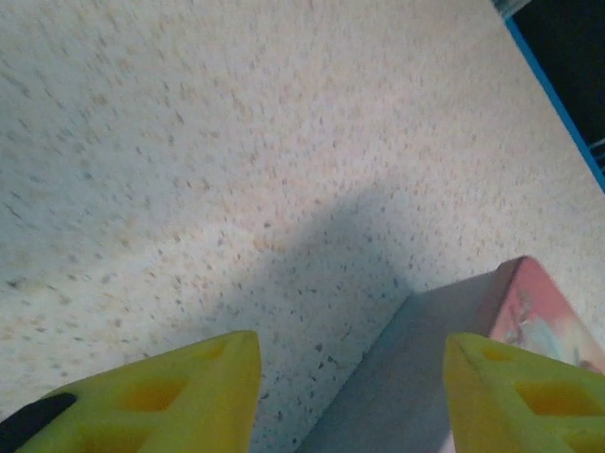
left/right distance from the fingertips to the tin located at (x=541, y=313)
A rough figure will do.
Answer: 0.09 m to the right
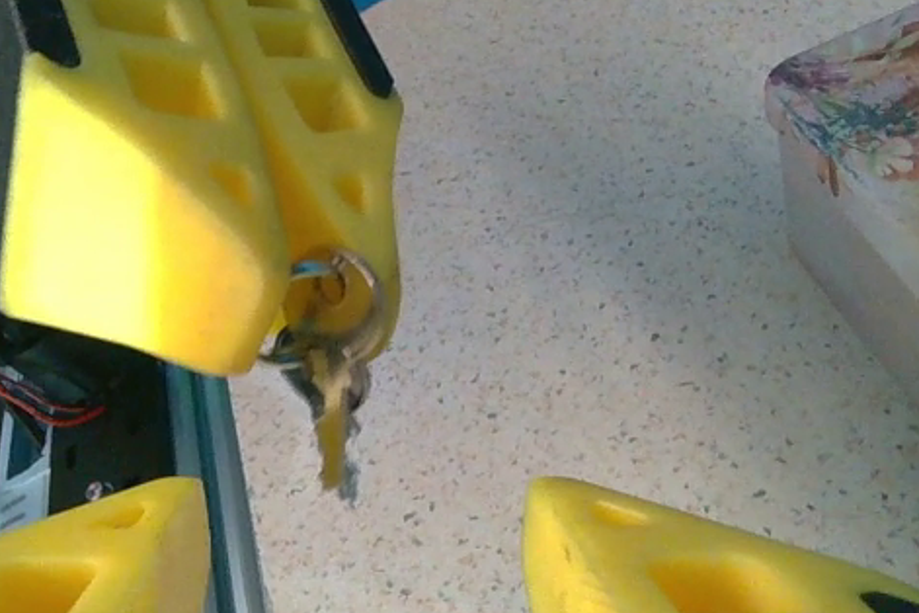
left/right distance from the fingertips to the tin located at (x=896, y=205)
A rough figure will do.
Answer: 0.15 m to the right
